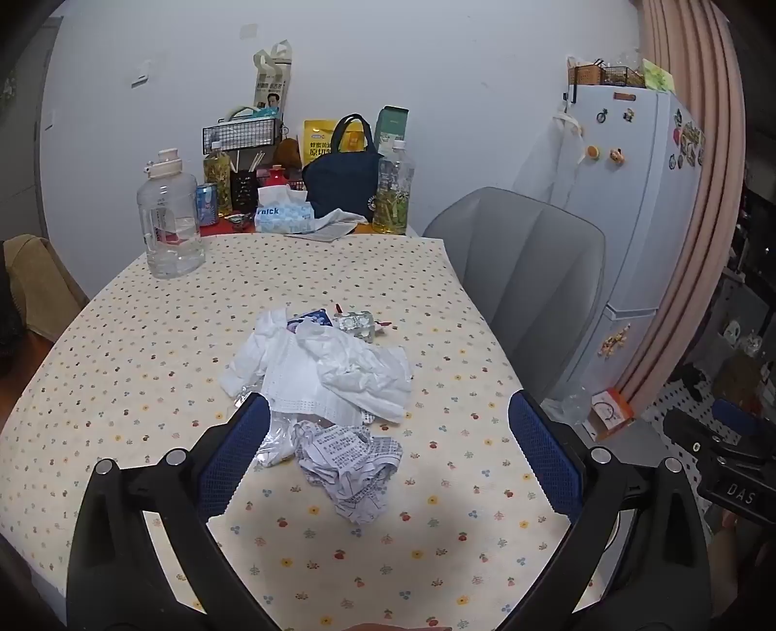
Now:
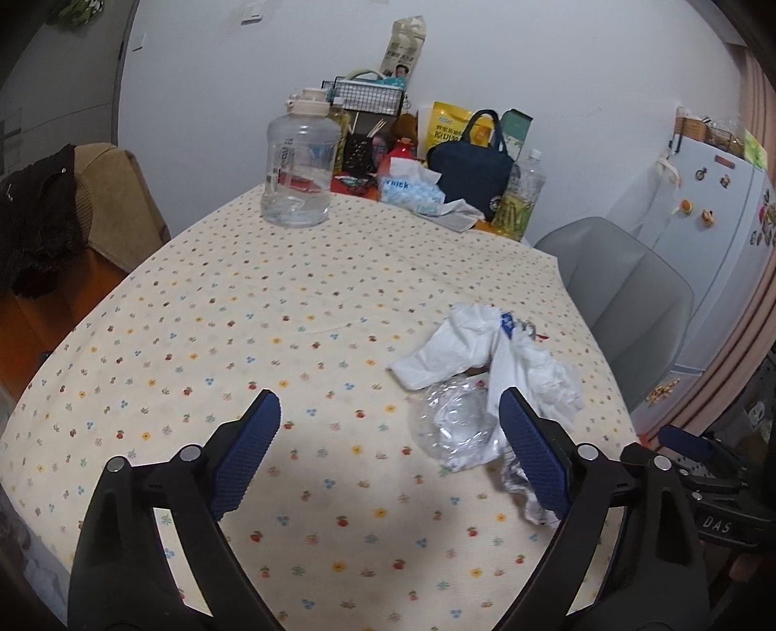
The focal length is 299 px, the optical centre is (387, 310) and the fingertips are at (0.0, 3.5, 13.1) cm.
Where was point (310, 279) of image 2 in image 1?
[177, 320]
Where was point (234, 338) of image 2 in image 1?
[118, 379]
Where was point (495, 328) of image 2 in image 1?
[281, 328]
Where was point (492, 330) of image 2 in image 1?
[279, 330]
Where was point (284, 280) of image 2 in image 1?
[158, 325]
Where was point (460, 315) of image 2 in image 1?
[260, 324]
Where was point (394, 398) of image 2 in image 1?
[224, 408]
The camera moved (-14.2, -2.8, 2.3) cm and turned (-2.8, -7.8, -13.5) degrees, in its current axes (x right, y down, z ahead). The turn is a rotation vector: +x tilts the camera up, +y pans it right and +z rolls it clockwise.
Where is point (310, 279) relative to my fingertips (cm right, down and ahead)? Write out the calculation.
Match in image 1: (177, 320)
Lens distortion: too large to triangulate
Depth ≈ 34.6 cm
Right of the camera ≈ -9.2 cm
Down from the camera ≈ -3.7 cm
Offset = (right, down, depth) − fingertips = (-9.2, -3.7, 34.6) − (0.0, 3.5, 13.1) = (-9.2, -7.2, 21.5) cm
Between the fingers? no
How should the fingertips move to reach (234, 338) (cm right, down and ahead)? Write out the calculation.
Match in image 1: (118, 379)
Lens distortion: too large to triangulate
Depth ≈ 24.9 cm
Right of the camera ≈ -14.2 cm
Down from the camera ≈ 2.5 cm
Offset = (right, down, depth) − fingertips = (-14.2, 2.5, 24.9) − (0.0, 3.5, 13.1) = (-14.2, -1.0, 11.8) cm
Between the fingers? no
